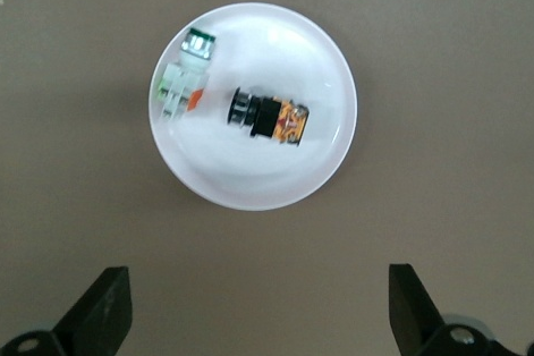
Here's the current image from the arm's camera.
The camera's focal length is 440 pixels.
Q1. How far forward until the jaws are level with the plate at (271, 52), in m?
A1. 0.24 meters forward.

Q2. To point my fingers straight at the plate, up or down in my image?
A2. Move the hand up.

